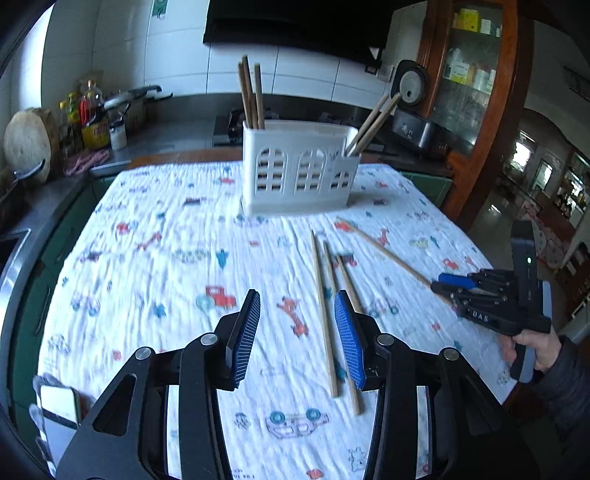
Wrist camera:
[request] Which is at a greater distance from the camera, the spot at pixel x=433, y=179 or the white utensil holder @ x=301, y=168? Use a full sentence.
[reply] Comparing how far the spot at pixel x=433, y=179 and the white utensil holder @ x=301, y=168 are from the camera, the farther is the spot at pixel x=433, y=179.
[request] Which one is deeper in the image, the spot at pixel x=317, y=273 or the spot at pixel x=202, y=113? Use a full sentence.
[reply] Of the pair the spot at pixel x=202, y=113 and the spot at pixel x=317, y=273, the one farther out is the spot at pixel x=202, y=113.
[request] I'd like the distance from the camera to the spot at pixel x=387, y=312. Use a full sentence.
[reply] The camera is separated from the spot at pixel x=387, y=312 by 0.255 metres.
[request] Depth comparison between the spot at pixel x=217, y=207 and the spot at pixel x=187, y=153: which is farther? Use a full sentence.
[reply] Measured from the camera, the farther of the spot at pixel x=217, y=207 and the spot at pixel x=187, y=153 is the spot at pixel x=187, y=153.
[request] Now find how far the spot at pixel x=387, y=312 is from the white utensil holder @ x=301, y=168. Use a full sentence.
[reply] The vector from the white utensil holder @ x=301, y=168 to the spot at pixel x=387, y=312 has a length of 0.233 metres.
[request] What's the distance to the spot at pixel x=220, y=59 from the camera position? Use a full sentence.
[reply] The depth of the spot at pixel x=220, y=59 is 0.770 metres.
